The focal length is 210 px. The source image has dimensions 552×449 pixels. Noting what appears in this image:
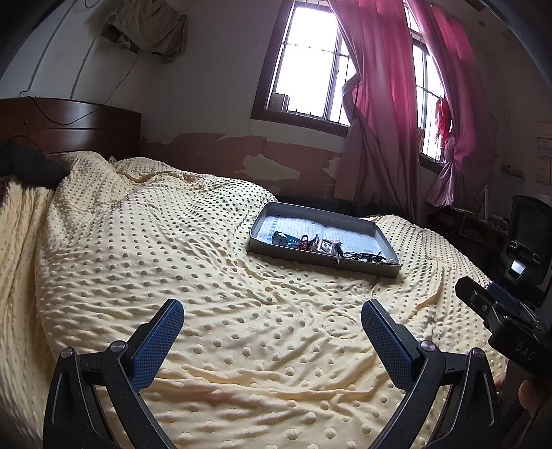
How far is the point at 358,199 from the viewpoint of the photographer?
1287 mm

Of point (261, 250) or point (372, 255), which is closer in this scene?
point (261, 250)

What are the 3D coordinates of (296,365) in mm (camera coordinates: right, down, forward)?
(24, 124, 186)

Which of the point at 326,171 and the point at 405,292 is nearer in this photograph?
the point at 405,292

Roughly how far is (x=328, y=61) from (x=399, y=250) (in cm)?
149.2

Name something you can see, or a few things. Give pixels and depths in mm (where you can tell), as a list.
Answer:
- dark wooden headboard [69, 124]
- pale yellow dotted blanket [173, 269]: 261 mm
- shallow grey cardboard tray [359, 263]: 418 mm

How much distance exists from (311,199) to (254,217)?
0.85m

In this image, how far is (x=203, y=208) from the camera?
51.5 cm

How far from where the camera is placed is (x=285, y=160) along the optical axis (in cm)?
131.0

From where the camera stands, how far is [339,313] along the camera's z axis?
281 mm

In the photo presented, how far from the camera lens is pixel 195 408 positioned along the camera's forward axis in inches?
4.74

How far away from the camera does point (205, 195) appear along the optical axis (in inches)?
26.30

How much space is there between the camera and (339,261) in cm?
42.0

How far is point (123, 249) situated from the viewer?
0.844 feet

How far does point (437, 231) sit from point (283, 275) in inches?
54.78

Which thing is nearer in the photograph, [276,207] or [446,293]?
[446,293]

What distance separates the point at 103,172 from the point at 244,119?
3.239ft

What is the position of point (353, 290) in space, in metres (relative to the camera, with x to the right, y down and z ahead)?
(0.148, 0.092, 0.364)
